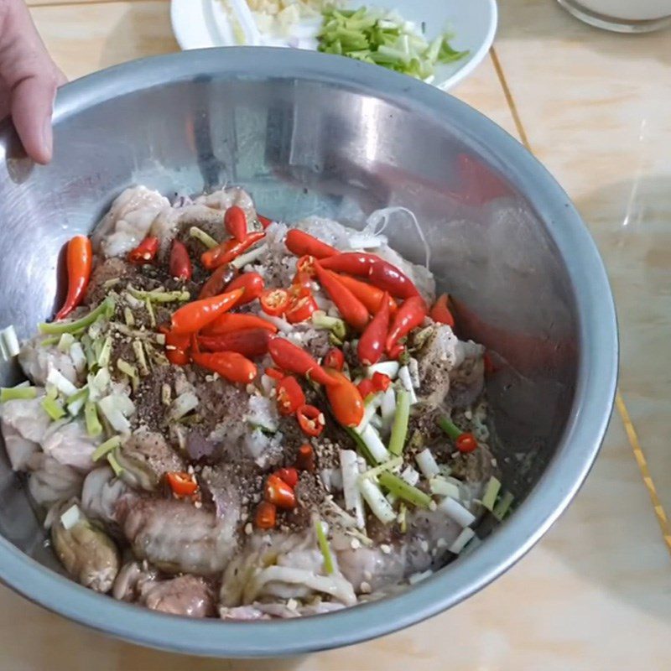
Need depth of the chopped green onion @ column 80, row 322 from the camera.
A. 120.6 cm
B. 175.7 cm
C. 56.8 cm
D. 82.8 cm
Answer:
C.
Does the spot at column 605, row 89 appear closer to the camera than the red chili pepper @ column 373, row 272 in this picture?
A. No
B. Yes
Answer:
A.
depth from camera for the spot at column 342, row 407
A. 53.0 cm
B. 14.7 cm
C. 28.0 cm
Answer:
A.
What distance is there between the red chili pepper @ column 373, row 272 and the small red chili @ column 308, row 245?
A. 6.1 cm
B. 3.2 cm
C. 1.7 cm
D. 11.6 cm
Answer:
B.
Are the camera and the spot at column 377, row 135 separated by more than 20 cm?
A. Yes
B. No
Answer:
A.
